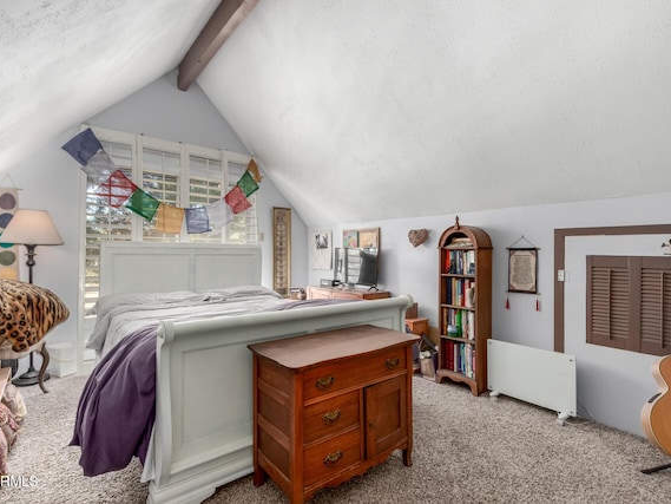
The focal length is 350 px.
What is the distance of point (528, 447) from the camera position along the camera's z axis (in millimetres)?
2248

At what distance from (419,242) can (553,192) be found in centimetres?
138

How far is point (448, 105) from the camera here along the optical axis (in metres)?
2.68

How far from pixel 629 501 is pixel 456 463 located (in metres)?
0.81

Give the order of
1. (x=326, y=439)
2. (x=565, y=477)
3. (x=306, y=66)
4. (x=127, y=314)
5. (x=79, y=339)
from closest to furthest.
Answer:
(x=326, y=439) → (x=565, y=477) → (x=127, y=314) → (x=306, y=66) → (x=79, y=339)

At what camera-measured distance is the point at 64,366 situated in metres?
3.51

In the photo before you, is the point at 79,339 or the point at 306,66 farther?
the point at 79,339

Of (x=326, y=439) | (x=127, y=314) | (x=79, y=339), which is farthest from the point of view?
(x=79, y=339)

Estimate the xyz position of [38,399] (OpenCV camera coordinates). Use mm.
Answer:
(-2509, 1243, 2928)

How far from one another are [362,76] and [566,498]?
307 centimetres

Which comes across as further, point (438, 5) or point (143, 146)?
point (143, 146)

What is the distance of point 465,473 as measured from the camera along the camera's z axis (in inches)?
77.7

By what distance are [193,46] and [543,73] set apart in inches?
138

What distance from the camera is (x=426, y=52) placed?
8.06 ft

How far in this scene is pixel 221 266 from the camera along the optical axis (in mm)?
4206

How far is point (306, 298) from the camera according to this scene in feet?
16.3

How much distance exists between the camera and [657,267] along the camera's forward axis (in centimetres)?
237

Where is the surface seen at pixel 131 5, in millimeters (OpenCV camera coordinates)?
(-1092, -1318, 1861)

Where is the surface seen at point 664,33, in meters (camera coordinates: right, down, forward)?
(1.64, -1.09, 1.77)

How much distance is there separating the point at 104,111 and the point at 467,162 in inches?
156

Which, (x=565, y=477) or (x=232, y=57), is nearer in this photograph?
(x=565, y=477)

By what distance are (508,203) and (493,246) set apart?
1.35 feet

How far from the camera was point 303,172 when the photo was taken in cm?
451
